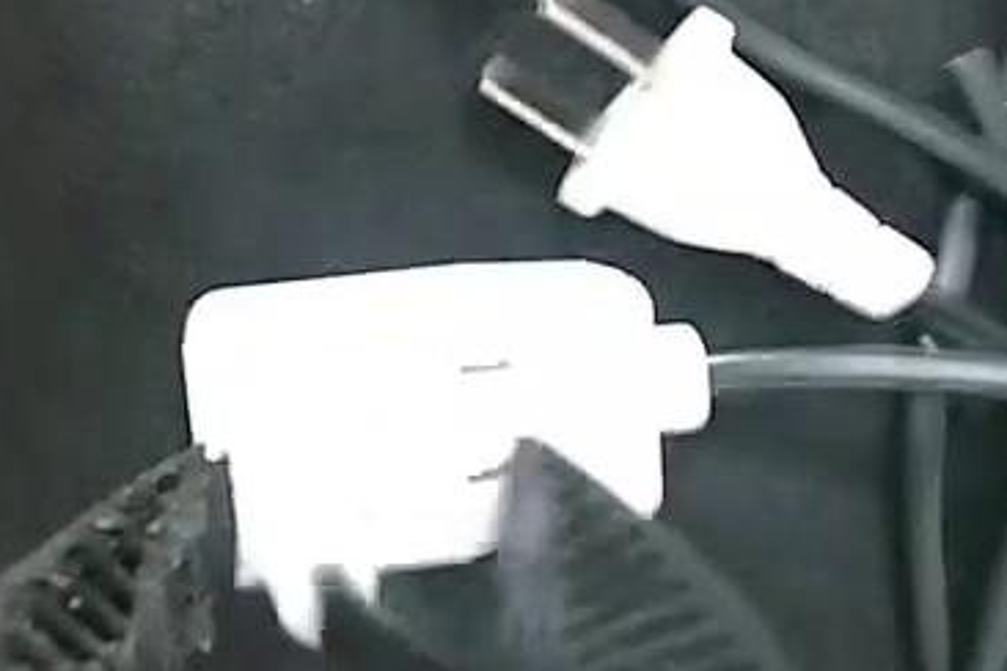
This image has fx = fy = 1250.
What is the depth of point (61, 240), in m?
0.144
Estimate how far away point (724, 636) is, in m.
0.099
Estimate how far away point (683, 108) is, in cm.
13.4
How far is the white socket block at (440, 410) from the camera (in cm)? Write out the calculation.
Actual size ≈ 5.1 cm
Edges: (228, 478), (695, 331)
Size in pixels = √((695 - 228)² + (478 - 331)²) = 490 px
Depth = focal length · actual size / size in pixels = 1250 · 5.1 / 490 = 13.0 cm
